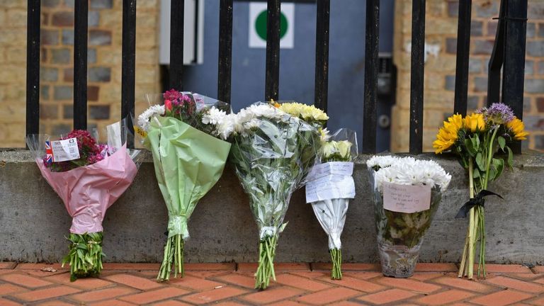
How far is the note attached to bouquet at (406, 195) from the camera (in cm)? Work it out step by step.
Opposite edges: (382, 196), (430, 199)
Real size ≈ 20.6 cm
Size in pixels = √((430 - 382)² + (199 - 196)²) = 48 px
Focal length ≈ 850 px
Distance from the camera = focal length × real size / size in pixels = 850 × 20.6 / 48 = 364.8 cm
